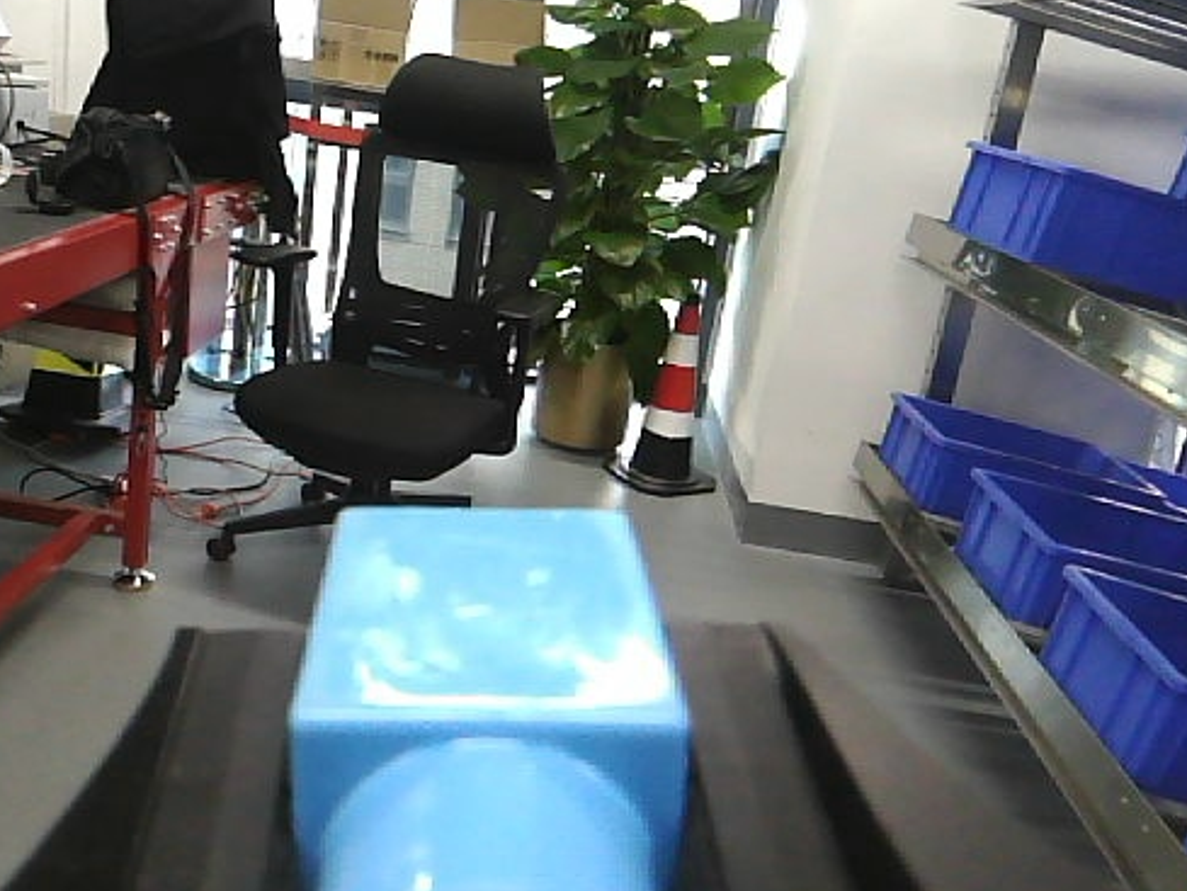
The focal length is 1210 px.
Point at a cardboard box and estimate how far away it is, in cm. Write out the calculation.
Pixel: (362, 13)
Endpoints: (320, 23), (406, 37)
Size in the image = √((406 - 320)² + (37 - 23)²) = 87 px
True size ≈ 23.7 cm
Depth = focal length × true size / size in the image = 1210 × 23.7 / 87 = 329.6 cm
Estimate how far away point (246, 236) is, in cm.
272.0
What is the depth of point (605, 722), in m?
0.083
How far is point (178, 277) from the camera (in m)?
2.256
